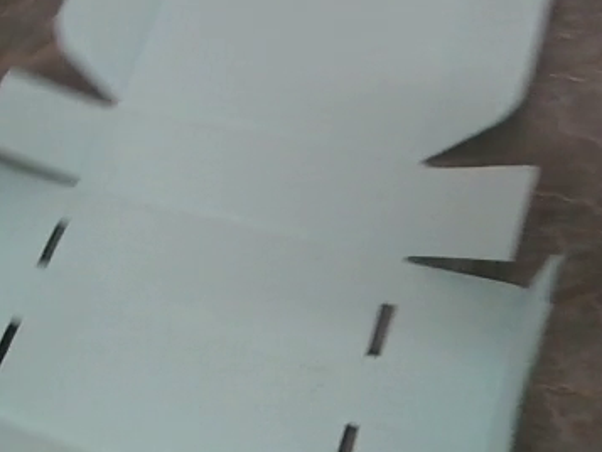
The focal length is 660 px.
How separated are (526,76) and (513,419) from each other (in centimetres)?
13.2

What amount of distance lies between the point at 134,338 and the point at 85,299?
0.095ft

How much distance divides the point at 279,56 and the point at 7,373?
0.174 meters

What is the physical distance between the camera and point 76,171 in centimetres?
29.6

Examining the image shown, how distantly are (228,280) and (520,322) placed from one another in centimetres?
11.2

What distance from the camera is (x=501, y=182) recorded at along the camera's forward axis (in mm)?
246

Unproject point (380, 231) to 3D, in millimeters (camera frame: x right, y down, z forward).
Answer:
(30, 2, 252)

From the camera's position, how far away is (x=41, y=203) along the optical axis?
0.296 metres

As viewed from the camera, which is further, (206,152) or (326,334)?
(206,152)

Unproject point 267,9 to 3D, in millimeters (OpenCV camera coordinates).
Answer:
(-15, -97, 299)

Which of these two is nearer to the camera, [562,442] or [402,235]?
[562,442]

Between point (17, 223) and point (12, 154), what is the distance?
0.114 feet

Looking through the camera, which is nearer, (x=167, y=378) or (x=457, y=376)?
(x=457, y=376)

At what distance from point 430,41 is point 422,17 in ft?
0.040

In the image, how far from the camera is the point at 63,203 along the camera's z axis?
0.961ft

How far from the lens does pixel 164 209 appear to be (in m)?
0.279

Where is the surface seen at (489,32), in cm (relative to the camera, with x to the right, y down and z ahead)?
(7.7, -7.9, 26.7)

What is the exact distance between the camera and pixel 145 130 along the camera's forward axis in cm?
29.4

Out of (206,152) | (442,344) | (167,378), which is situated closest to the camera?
(442,344)

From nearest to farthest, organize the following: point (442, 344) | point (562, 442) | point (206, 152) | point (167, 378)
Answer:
point (562, 442), point (442, 344), point (167, 378), point (206, 152)

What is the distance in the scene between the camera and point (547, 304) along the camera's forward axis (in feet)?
0.745

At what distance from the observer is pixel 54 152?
30.3 cm

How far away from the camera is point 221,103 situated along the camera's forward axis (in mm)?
288
